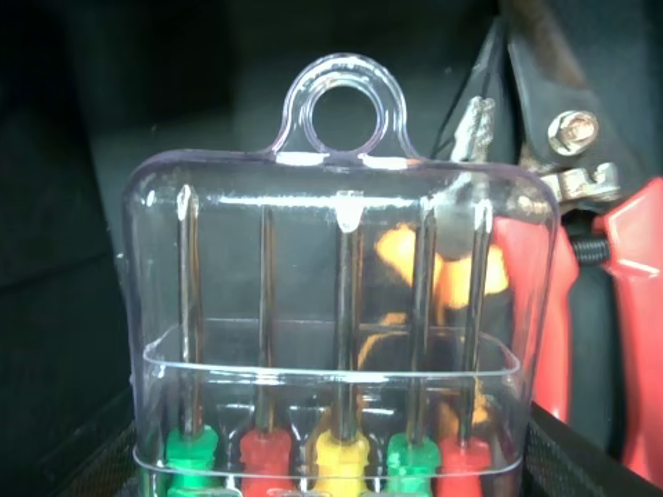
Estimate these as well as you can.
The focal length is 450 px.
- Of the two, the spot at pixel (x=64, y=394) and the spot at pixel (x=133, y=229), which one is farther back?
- The spot at pixel (x=64, y=394) is more distant.
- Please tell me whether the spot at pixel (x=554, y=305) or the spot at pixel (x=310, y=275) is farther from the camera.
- The spot at pixel (x=554, y=305) is further.
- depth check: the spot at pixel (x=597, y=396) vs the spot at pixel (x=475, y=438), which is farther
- That would be the spot at pixel (x=597, y=396).
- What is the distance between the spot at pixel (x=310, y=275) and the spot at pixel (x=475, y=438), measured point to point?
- About 3.7 centimetres, straight-line.
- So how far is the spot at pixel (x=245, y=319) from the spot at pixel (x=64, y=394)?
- It comes to 7.8 centimetres.
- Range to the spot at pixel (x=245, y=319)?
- I'd estimate 6.8 centimetres.
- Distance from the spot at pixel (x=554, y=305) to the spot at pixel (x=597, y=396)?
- The distance is about 4.6 centimetres.
